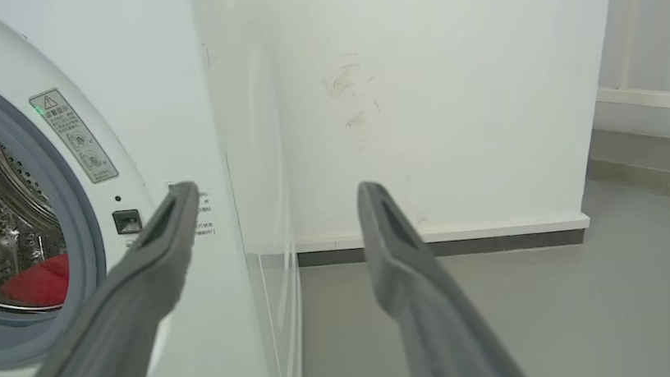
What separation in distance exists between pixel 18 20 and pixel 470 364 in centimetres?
32.2

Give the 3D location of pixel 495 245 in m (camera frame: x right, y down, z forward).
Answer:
(0.388, 0.138, 1.066)

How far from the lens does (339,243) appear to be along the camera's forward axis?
1066 millimetres

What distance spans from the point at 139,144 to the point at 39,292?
1.447 ft

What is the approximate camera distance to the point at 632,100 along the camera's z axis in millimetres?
1422

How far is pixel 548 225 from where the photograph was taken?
3.421 feet

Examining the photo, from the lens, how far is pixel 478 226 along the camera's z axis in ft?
3.455

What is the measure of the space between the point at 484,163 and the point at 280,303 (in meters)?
0.649

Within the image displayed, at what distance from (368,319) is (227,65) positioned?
2.318 feet

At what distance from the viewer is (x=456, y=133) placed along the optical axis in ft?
3.140

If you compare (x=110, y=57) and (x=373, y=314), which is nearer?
(x=110, y=57)

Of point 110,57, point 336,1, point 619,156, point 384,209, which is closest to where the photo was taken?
point 384,209

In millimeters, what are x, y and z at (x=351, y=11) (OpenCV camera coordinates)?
(34, -369, 841)

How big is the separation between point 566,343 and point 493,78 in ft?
1.754

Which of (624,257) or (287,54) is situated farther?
(624,257)

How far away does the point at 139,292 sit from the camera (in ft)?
0.243

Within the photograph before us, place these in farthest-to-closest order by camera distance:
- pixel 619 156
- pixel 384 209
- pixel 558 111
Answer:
pixel 619 156, pixel 558 111, pixel 384 209

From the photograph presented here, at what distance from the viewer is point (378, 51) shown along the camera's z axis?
0.876 metres

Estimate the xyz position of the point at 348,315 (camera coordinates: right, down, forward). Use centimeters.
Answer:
(2.7, 27.9, 91.3)

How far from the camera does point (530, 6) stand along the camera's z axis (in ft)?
2.809

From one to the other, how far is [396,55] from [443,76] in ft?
0.367

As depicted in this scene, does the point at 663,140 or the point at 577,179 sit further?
the point at 663,140

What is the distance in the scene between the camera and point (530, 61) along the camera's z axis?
900 millimetres
